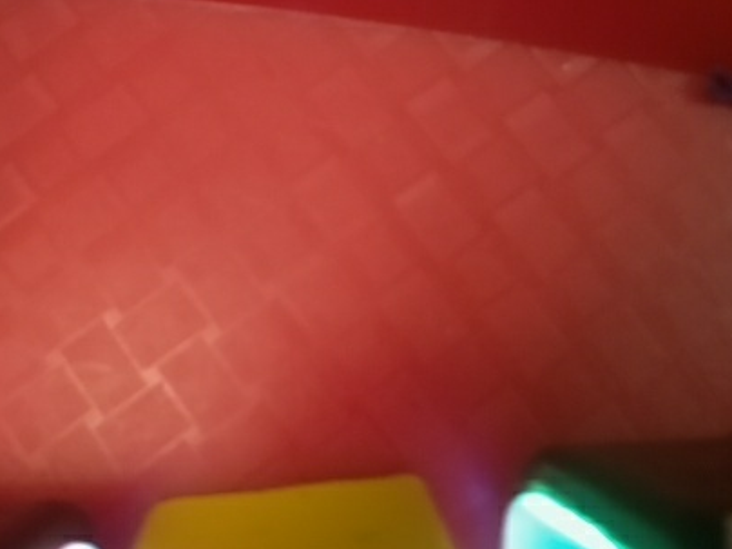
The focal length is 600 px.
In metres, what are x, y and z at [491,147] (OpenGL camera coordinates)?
(0.015, 0.015, -0.072)

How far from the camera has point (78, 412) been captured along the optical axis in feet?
0.212

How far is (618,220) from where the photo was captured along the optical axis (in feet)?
0.239

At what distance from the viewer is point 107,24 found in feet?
0.223

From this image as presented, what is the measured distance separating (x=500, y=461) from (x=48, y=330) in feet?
0.180

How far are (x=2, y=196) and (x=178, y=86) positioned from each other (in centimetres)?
2.4

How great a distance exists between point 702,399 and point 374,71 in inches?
2.17

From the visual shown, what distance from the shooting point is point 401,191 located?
0.070 meters

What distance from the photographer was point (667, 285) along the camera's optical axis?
73 millimetres

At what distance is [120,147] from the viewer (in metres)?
0.067

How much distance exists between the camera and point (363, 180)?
0.230 feet

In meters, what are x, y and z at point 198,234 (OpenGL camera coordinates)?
(-0.019, 0.005, -0.068)

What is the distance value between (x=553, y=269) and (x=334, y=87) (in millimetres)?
33

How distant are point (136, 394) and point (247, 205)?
2.5cm

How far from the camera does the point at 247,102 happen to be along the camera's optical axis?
0.069 meters

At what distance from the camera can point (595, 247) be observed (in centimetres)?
7.2

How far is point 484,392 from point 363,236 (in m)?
0.023

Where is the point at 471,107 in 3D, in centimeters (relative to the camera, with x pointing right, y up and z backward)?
(1.2, 1.9, -7.2)
